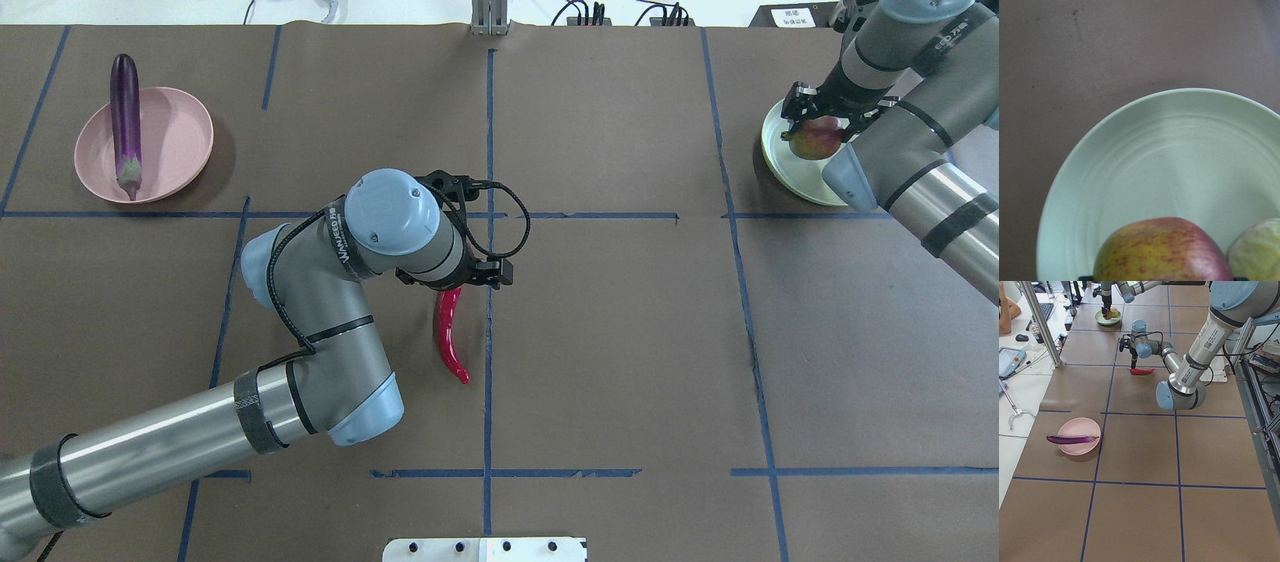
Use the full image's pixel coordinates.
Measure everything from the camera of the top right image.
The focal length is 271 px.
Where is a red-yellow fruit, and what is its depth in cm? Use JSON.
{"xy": [1161, 252], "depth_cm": 13.5}
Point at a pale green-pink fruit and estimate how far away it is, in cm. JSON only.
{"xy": [1278, 252], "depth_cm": 16.6}
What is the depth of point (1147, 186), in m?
0.217
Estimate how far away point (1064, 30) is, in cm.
23.4
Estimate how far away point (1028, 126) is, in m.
0.219
